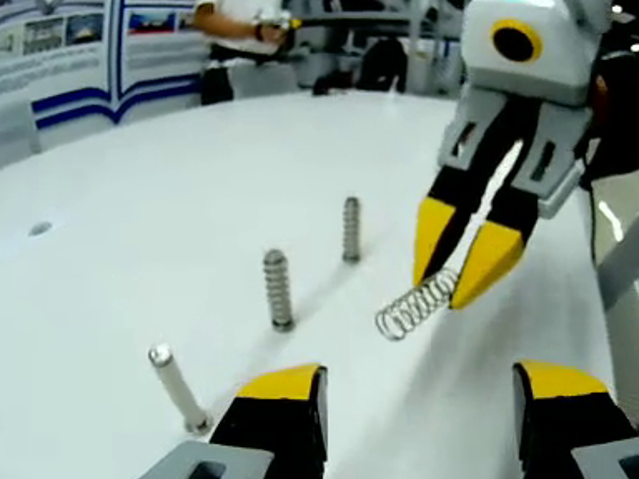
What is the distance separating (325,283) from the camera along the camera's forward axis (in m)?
0.29

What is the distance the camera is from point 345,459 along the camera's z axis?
153mm

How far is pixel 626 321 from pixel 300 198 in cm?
38.2

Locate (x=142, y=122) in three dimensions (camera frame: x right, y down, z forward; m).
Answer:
(-0.580, -0.337, 0.973)

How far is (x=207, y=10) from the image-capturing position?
122.2 centimetres

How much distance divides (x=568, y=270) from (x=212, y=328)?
31.4 cm

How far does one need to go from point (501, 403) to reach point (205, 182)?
45.9cm

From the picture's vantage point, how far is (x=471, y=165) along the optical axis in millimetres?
175

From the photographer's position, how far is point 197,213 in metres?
0.41

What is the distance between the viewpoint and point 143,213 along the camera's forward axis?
0.41 meters

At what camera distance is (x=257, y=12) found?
4.297 feet

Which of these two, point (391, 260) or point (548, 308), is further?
point (391, 260)

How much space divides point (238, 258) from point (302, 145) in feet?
1.32

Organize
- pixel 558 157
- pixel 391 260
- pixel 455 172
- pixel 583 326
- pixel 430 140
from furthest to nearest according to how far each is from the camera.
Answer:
pixel 430 140, pixel 391 260, pixel 583 326, pixel 455 172, pixel 558 157

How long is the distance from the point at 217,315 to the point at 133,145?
0.64 metres

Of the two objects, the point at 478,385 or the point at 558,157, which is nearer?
the point at 558,157

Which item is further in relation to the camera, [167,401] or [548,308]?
[548,308]

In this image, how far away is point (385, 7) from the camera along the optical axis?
2081 millimetres

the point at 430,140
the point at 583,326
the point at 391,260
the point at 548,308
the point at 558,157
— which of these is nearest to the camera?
the point at 558,157

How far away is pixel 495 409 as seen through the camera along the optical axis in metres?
0.17

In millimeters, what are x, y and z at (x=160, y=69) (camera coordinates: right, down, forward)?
(-1175, -1097, 2072)

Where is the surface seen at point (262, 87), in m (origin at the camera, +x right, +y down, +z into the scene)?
(-0.283, -0.657, 1.460)

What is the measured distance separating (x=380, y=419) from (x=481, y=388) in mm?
64
